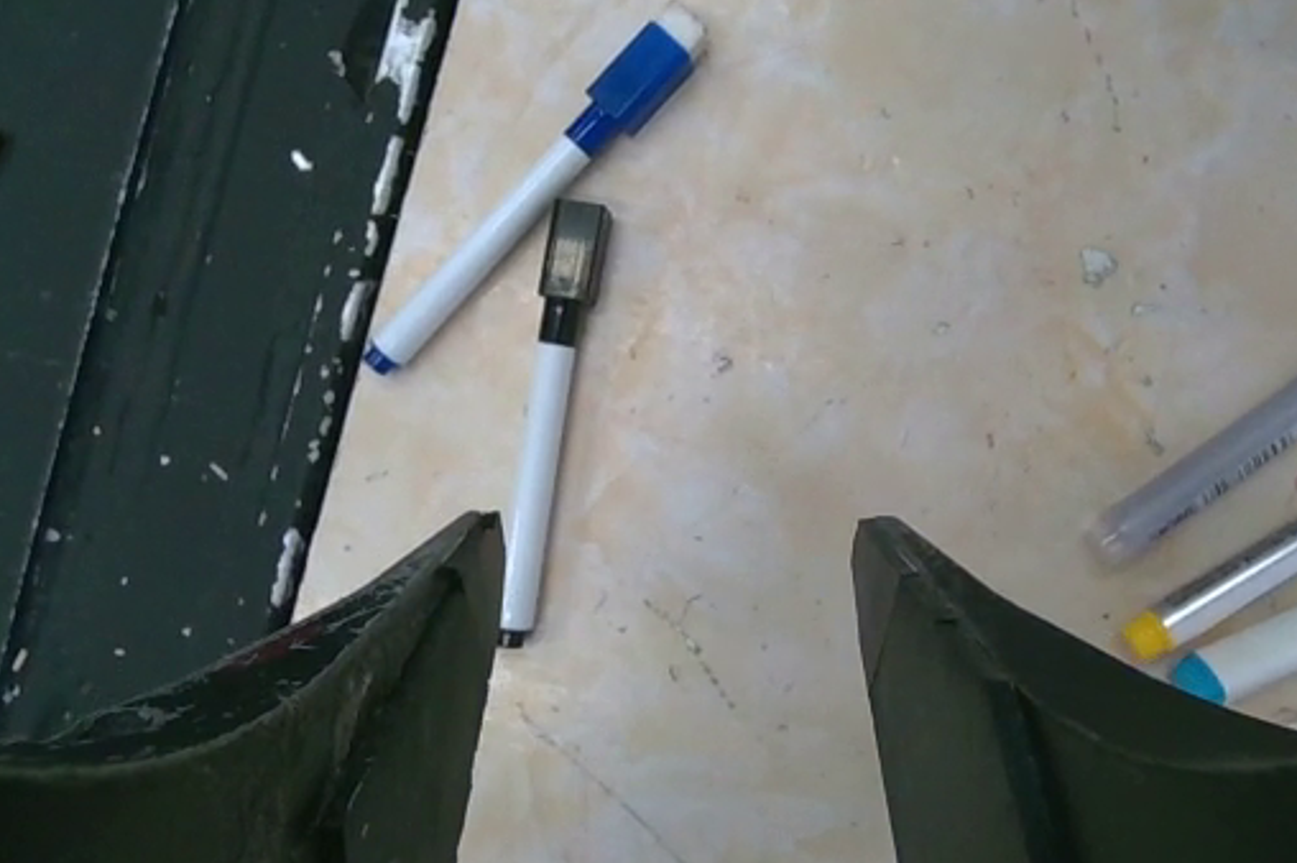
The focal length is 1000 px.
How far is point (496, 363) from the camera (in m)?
0.241
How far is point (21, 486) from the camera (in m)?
0.240
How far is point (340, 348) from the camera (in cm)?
24.2
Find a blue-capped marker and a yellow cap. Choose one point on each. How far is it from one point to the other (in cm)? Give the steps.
Blue-capped marker: at (659, 60), depth ≈ 22.9 cm
Yellow cap: at (1147, 634), depth ≈ 22.1 cm
Gap in the image plane ≈ 17.0 cm
Depth gap = 22.9 − 22.1 = 0.8 cm
Straight-line distance = √(gap in the image plane² + depth gap²) = √(17.0² + 0.8²) = 17.0 cm
